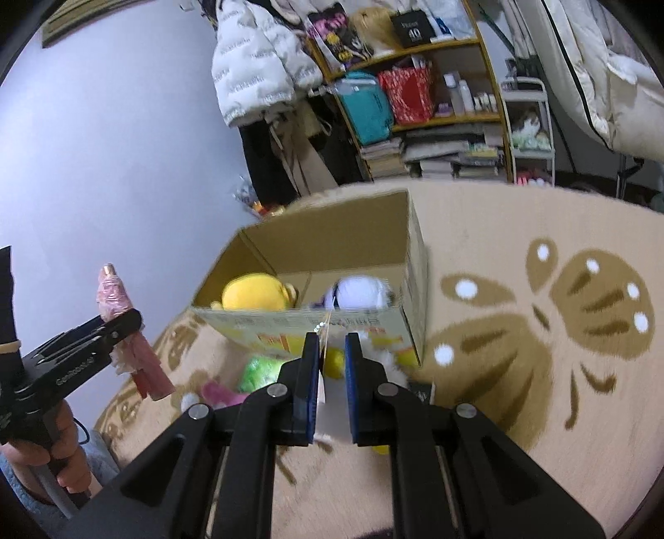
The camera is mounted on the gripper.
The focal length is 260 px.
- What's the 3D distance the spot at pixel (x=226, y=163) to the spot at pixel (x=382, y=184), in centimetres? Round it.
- I get 102cm.
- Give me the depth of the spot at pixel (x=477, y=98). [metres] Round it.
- Around 0.75m.
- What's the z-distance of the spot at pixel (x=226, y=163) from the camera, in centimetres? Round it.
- About 121cm.
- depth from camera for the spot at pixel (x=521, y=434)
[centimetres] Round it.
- It's roughly 14cm from the lens.
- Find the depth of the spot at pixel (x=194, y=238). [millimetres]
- Estimated at 1179mm.
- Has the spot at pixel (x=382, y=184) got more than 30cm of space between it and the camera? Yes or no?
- Yes.
